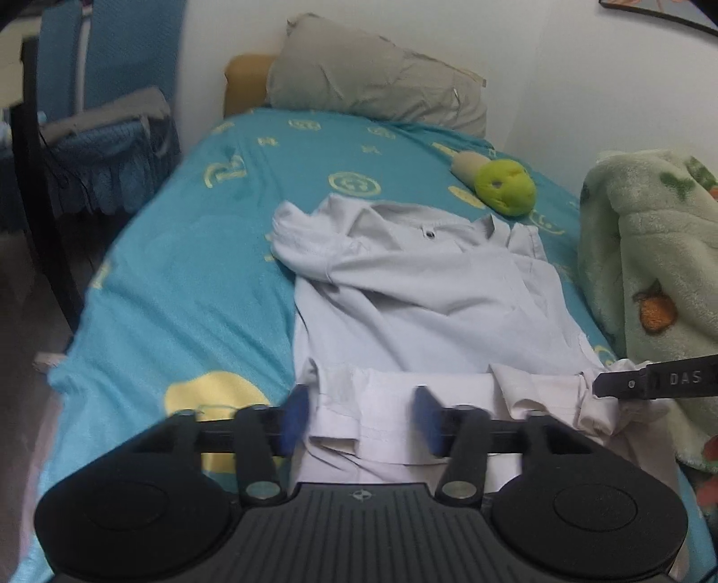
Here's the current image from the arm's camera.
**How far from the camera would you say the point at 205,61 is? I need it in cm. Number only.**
79.7

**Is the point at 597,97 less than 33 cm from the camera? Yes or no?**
No.

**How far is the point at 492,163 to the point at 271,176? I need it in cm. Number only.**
40.4

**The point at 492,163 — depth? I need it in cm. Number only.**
55.4

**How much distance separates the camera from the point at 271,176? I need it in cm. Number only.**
43.1

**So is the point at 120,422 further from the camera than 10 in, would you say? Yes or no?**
No.

